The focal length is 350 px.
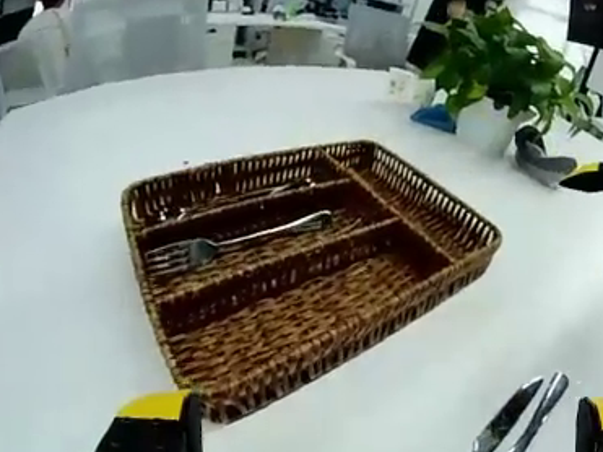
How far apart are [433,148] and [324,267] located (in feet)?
1.446

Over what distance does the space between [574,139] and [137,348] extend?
157.2 cm

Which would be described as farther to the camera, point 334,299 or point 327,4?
point 327,4

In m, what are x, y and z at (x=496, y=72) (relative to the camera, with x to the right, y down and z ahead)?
(0.355, -0.303, 0.531)

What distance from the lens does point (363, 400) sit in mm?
231

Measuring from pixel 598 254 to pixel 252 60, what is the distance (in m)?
3.914

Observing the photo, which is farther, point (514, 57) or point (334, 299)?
point (514, 57)

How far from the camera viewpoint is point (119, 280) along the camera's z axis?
300mm

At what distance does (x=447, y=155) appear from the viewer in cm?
62.3

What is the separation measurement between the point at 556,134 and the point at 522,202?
821 millimetres

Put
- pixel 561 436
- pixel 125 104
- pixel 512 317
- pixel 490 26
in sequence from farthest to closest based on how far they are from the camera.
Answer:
pixel 125 104 → pixel 490 26 → pixel 512 317 → pixel 561 436

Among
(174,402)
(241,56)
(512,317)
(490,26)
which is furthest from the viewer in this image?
(241,56)

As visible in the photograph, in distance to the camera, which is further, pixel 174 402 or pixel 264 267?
pixel 264 267

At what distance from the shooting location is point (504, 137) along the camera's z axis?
0.641 metres

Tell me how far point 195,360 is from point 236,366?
32 mm

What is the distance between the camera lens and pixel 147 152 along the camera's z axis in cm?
49.4

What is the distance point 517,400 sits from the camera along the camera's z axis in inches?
8.86

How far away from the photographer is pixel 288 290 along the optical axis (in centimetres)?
30.3

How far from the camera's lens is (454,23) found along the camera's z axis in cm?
57.0

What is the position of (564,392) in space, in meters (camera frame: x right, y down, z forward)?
(0.238, 0.164, 0.225)

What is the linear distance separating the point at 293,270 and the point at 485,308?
202 millimetres

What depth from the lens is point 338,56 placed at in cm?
184.1

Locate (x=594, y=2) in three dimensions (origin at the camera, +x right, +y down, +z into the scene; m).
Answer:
(1.535, -1.337, 1.093)
